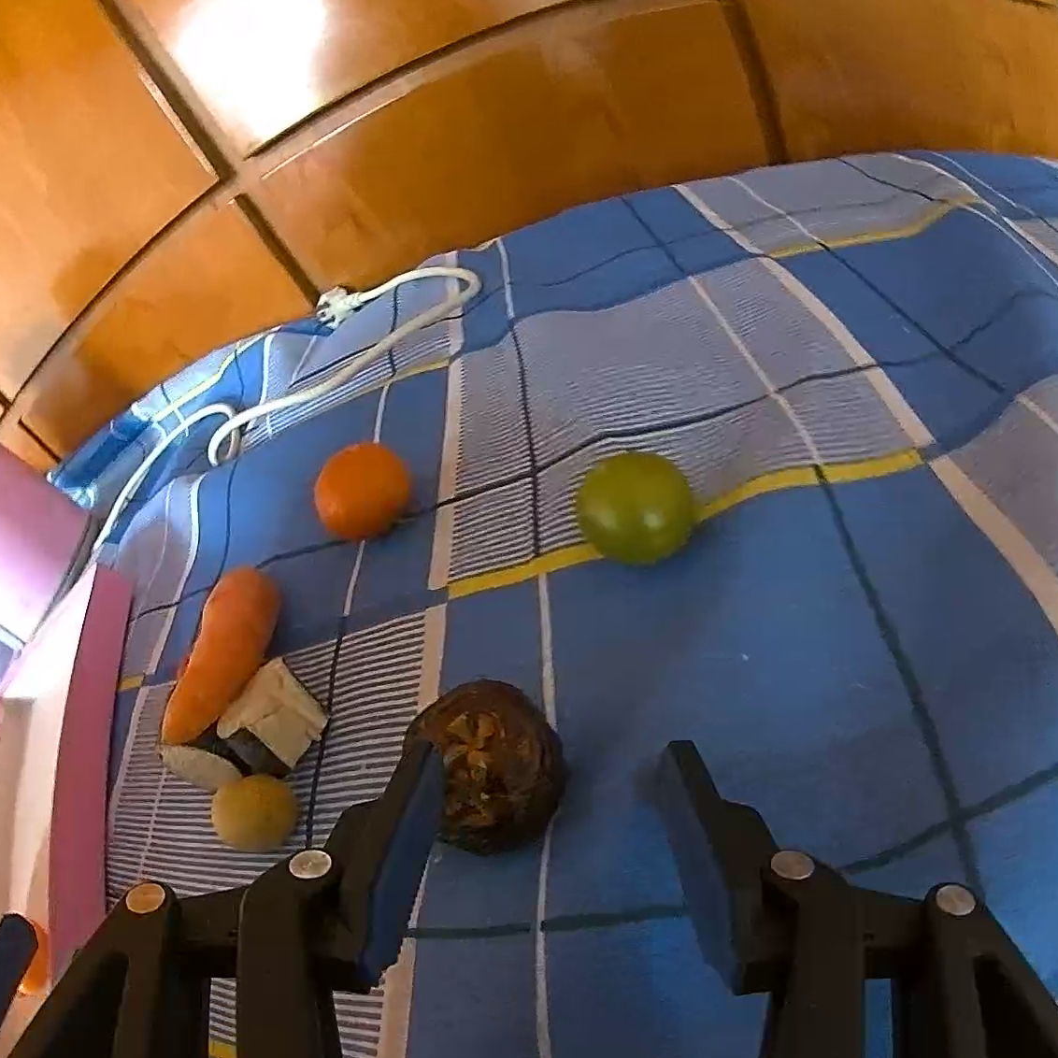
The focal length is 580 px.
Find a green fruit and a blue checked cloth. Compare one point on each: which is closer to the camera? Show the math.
Green fruit: at (635, 506), depth ≈ 15.1 cm
Blue checked cloth: at (888, 695), depth ≈ 11.5 cm
Depths: 11.5 < 15.1
Closer: blue checked cloth
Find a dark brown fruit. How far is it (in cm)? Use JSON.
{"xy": [495, 779], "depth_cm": 12.3}
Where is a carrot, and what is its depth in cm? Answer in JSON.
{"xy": [224, 652], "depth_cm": 16.3}
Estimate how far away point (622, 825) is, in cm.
12.4
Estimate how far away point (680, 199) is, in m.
0.30
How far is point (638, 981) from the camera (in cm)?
9.8
